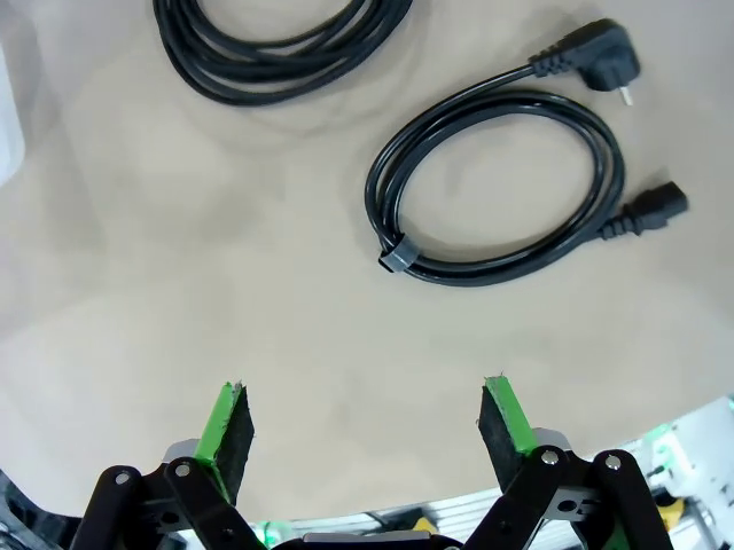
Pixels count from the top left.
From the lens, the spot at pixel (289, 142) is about 8.4 inches away.
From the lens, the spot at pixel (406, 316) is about 10.2 inches away.
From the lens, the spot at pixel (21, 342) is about 10.7 inches away.
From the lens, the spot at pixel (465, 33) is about 7.4 inches away.
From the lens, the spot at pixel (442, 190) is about 8.9 inches away.
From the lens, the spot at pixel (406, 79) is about 7.8 inches away.
